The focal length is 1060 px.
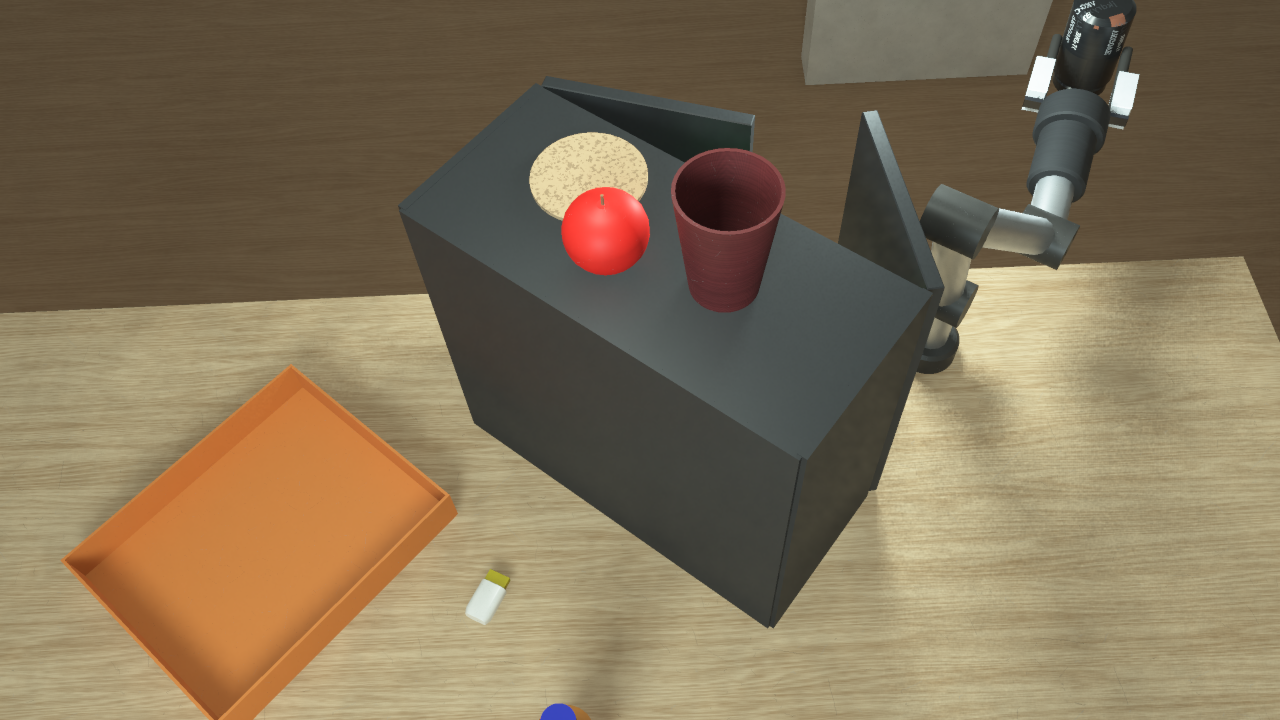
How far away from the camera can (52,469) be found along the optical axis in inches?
47.48

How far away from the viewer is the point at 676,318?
0.83m

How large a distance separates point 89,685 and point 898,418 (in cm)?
85.2

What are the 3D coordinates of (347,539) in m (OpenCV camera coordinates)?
(-0.316, 0.194, 1.141)

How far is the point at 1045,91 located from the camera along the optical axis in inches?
47.35

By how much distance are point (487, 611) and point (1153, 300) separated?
2.825ft

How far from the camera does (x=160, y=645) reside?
108.6 centimetres

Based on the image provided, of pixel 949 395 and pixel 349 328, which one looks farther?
pixel 349 328

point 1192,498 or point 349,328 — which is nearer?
point 1192,498

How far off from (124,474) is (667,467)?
66.6 centimetres

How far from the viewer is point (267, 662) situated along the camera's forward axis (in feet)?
3.52

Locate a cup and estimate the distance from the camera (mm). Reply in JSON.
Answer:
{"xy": [726, 205], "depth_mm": 816}

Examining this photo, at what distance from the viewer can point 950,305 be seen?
1.12m

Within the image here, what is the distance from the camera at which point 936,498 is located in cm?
114.2

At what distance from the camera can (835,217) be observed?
2.57 metres

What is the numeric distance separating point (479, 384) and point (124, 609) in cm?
44.2

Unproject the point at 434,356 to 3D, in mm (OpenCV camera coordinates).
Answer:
(-247, -4, 1268)

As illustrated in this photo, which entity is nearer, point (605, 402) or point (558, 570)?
point (605, 402)

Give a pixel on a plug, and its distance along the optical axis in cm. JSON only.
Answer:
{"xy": [487, 597], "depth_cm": 108.4}
